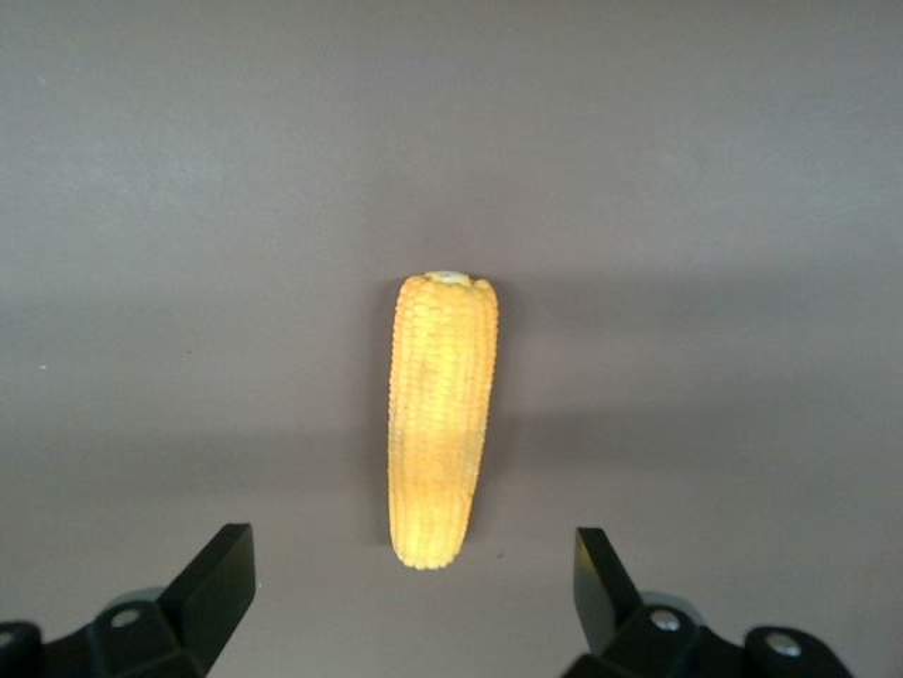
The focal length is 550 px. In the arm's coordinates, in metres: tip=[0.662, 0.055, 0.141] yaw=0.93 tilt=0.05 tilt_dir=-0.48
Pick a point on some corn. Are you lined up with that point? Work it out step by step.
Corn: pixel (446, 311)
Where the gripper would land: (428, 429)
Offset right in the image ~ 0.009 m
Offset up in the image ~ 0.057 m
Image right, in the arm's axes = (cos(yaw), sin(yaw)) = (cos(0.93), sin(0.93)) = (0.598, 0.802)
Image up, in the arm's axes = (-sin(yaw), cos(yaw)) = (-0.802, 0.598)
Move = offset right * image right + offset up * image up = 0.009 * (0.598, 0.802) + 0.057 * (-0.802, 0.598) = (-0.040, 0.041) m
Target = tip + move = (0.662, 0.055) + (-0.040, 0.041) = (0.622, 0.096) m
Distance to move = sqrt((-0.040)**2 + 0.041**2) = 0.057 m
Lined up (within 0.02 m)? 0.057 >= 0.02, so no
